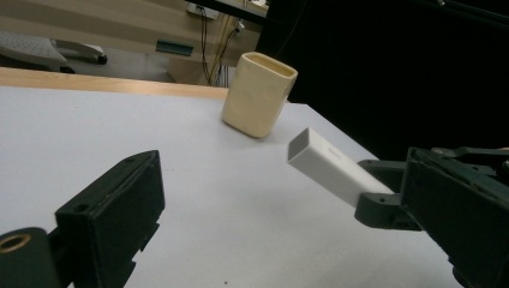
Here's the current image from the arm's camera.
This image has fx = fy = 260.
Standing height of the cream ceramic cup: 4.3 inches
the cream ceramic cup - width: 3.4 inches
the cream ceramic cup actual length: 5.0 inches
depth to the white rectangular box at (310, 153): 5.7 inches
